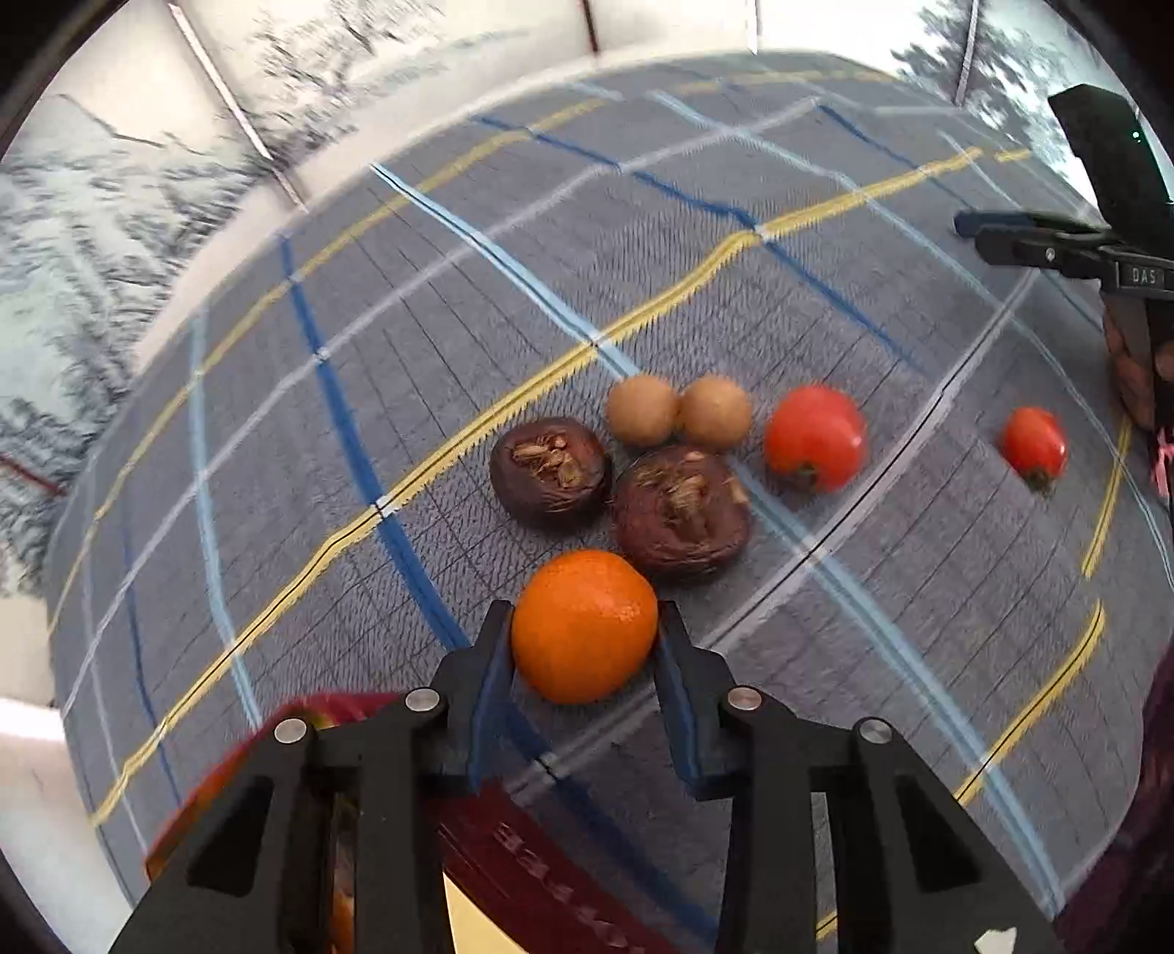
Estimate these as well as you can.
Query: Distance from camera: which is greater, the red tomato or the red tin?
Options: the red tomato | the red tin
Result: the red tomato
Query: Is the orange mandarin small enough across to fit a 3.2 inches opening?
Options: No | Yes
Result: Yes
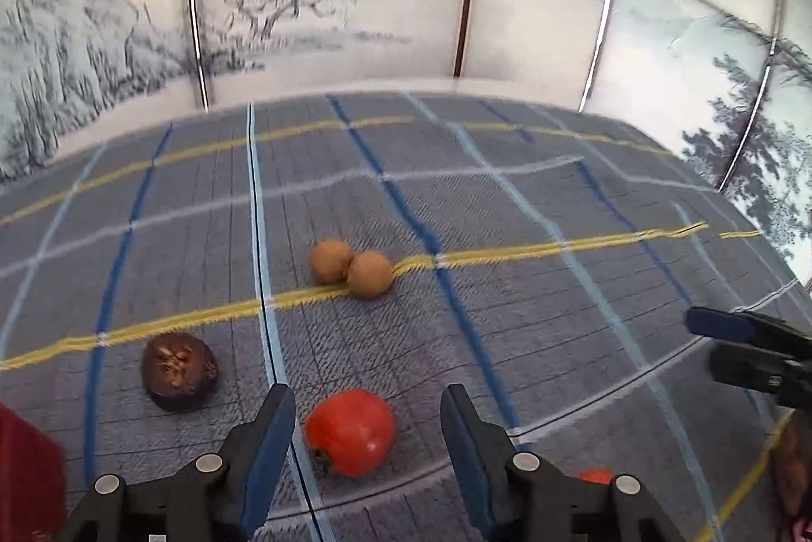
Query: Distance from camera: which is greater, the red fruit or the painted screen?
Options: the red fruit | the painted screen
Result: the painted screen
Query: Is the red fruit small enough across to fit a 3 inches opening?
Options: Yes | No
Result: Yes
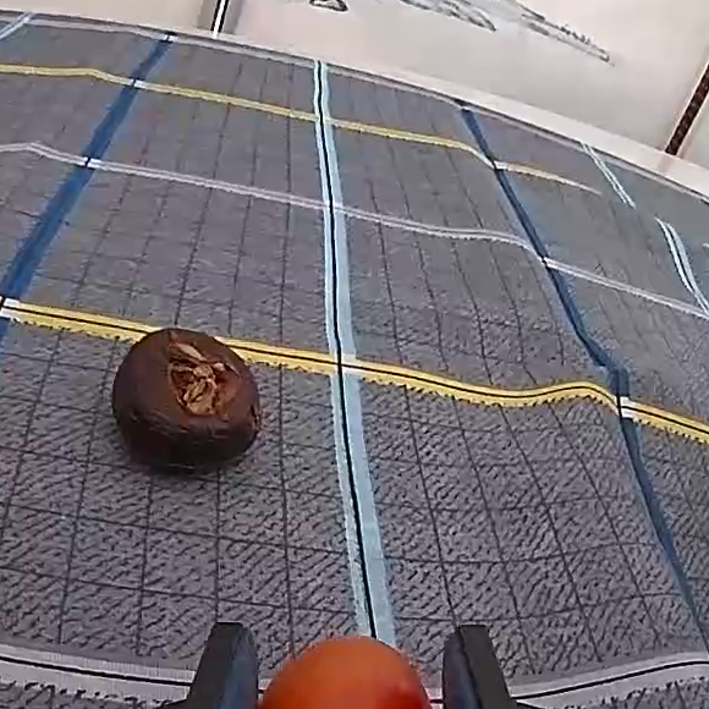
Query: Distance from camera: which is greater, the dark brown fruit or the plaid cloth?
Options: the dark brown fruit | the plaid cloth
Result: the plaid cloth
Query: Is the dark brown fruit small enough across to fit a 0.6 inches opening?
Options: No | Yes
Result: No
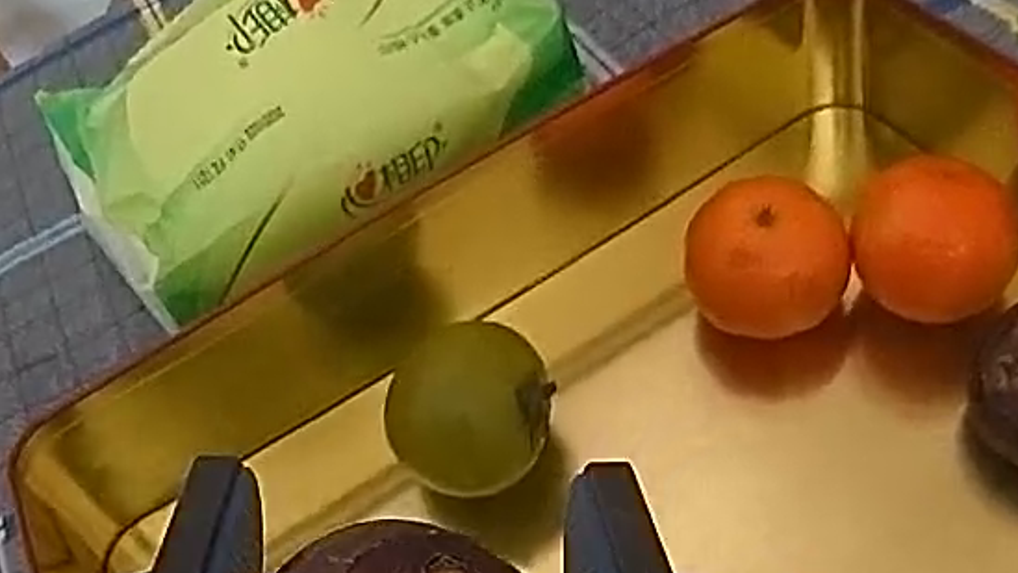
Query: Is the green fruit small enough across to fit a 1.9 inches opening?
Options: Yes | No
Result: Yes
